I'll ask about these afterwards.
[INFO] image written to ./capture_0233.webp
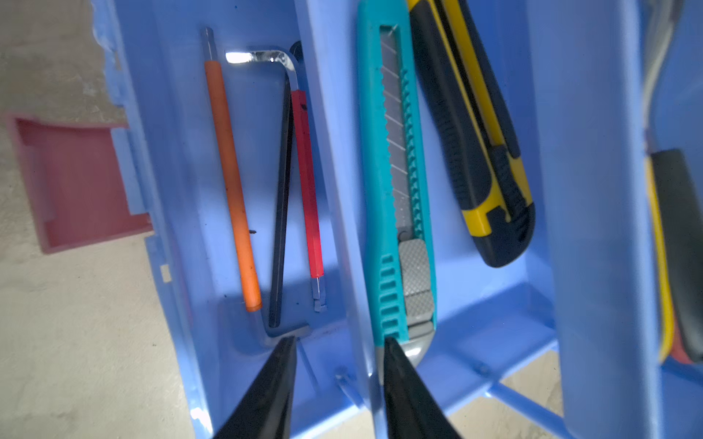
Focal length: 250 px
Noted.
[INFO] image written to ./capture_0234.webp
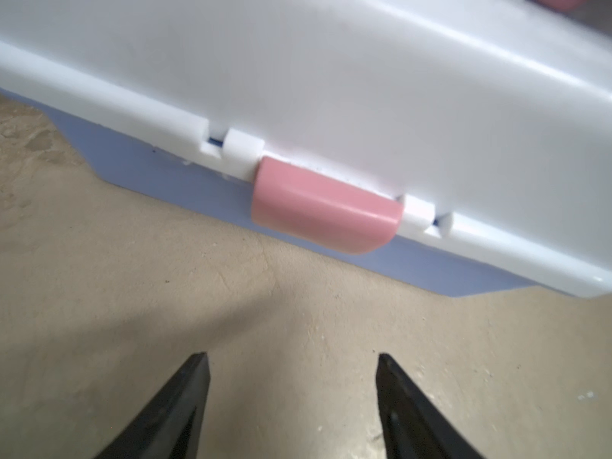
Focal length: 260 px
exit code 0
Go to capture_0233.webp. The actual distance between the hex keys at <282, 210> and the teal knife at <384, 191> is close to 84mm.
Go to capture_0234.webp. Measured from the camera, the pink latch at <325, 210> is 80mm away.
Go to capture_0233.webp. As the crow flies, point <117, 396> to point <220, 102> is 184mm.
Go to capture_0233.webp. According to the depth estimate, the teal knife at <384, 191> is 108mm from the camera.
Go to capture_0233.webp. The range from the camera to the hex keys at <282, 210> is 168mm.
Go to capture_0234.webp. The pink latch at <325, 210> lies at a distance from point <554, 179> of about 63mm.
